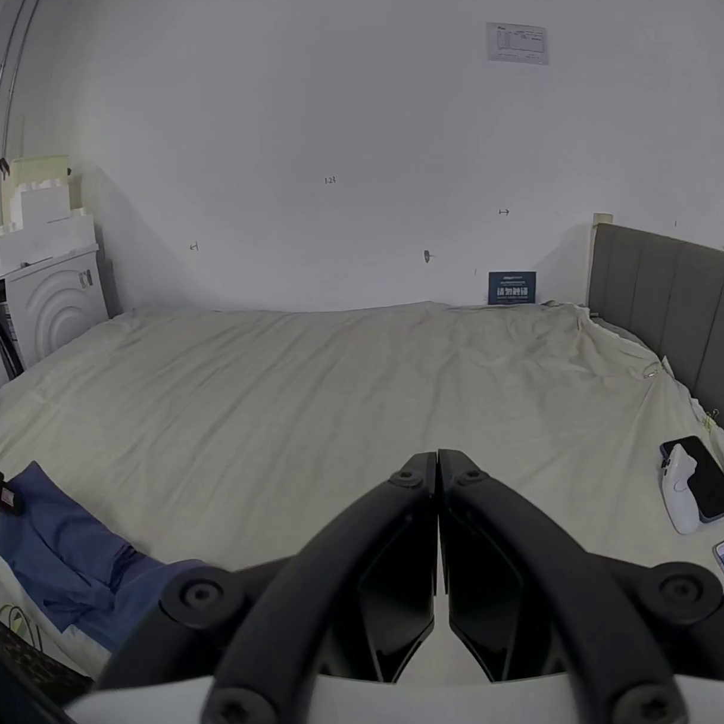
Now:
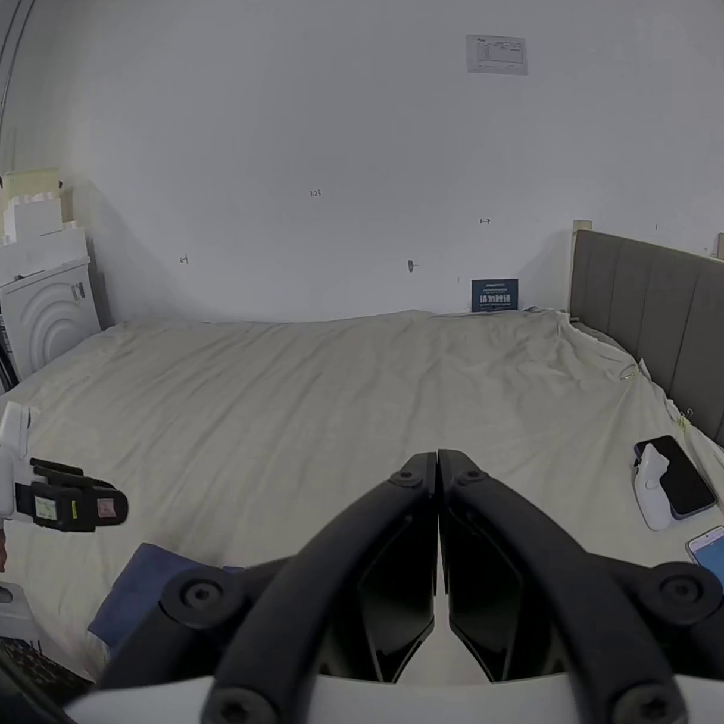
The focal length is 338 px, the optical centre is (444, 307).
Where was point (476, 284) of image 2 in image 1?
[493, 276]
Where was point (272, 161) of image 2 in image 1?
[286, 147]
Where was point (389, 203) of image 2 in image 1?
[406, 192]
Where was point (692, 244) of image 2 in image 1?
[712, 241]
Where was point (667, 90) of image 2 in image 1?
[688, 85]
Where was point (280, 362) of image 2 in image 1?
[292, 353]
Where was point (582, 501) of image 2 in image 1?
[609, 503]
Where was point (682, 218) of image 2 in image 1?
[701, 215]
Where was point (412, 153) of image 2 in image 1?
[431, 141]
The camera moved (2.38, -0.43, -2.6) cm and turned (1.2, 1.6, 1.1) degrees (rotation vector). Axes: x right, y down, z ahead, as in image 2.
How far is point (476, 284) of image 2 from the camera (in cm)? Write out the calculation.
Same point in image 1: (493, 276)
Lens distortion: small
Corrected for the turn = (493, 276) rotated by (-1.2, -1.6, -1.1) degrees = (483, 282)
Parallax in x = 483 - 476 = 7 px, too small to triangulate
Depth by eye ~ 123.8 cm
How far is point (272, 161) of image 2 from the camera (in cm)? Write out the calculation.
Same point in image 1: (286, 147)
Lens distortion: too large to triangulate
Depth by eye ~ 106.9 cm
